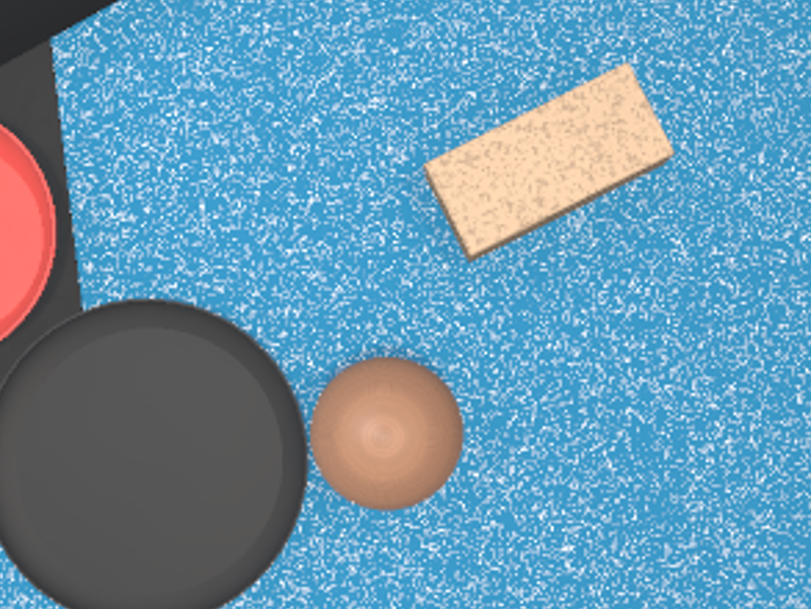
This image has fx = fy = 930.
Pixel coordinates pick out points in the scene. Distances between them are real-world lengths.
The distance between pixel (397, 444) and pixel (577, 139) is 16.0 cm.
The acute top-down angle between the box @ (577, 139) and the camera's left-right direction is 27 degrees.
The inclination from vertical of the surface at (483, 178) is 90 degrees.
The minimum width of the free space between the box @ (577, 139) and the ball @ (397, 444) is 5.4 cm.
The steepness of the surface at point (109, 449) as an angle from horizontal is 0 degrees.
